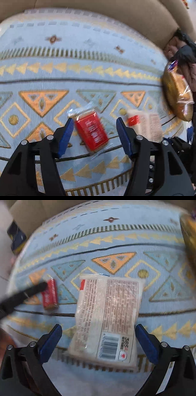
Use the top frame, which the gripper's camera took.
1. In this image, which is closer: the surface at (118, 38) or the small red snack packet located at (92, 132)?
The small red snack packet located at (92, 132)
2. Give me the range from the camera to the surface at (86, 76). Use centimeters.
17.5 centimeters
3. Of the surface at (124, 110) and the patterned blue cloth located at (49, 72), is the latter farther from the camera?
No
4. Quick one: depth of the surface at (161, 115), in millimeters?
237 millimeters
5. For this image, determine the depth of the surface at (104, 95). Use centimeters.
17.9 centimeters
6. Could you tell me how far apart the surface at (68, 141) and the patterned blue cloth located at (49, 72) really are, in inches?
4.8 inches
